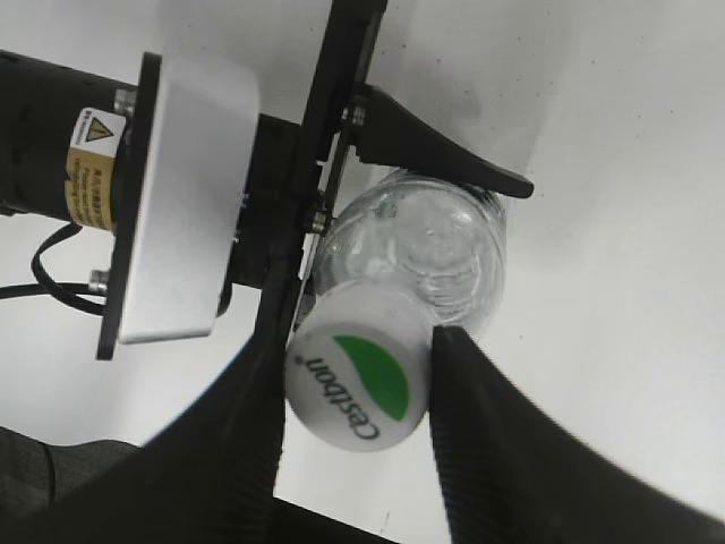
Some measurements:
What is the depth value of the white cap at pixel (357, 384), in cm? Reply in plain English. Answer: The estimated depth of the white cap at pixel (357, 384) from the camera is 11.5 centimetres.
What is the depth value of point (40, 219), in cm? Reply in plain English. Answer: The estimated depth of point (40, 219) from the camera is 33.6 centimetres.
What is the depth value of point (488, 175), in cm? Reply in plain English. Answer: The estimated depth of point (488, 175) from the camera is 20.8 centimetres.
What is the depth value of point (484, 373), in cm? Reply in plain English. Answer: The estimated depth of point (484, 373) from the camera is 9.5 centimetres.
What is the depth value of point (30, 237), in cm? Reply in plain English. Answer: The estimated depth of point (30, 237) from the camera is 34.1 centimetres.
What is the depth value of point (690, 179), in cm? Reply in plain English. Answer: The estimated depth of point (690, 179) from the camera is 24.8 centimetres.
